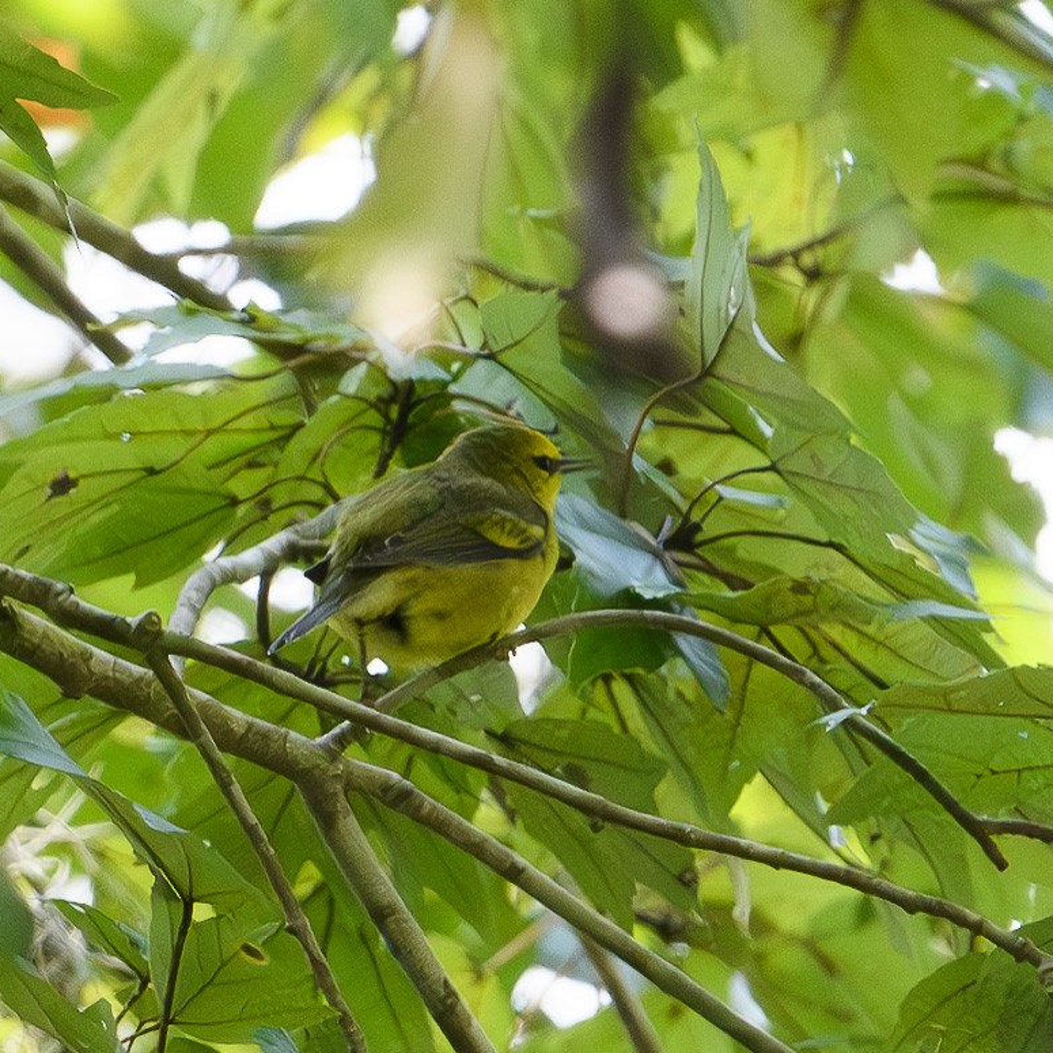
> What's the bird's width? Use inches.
2.4
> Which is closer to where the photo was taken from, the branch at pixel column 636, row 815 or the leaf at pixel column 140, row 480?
branch
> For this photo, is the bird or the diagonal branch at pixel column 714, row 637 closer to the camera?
diagonal branch
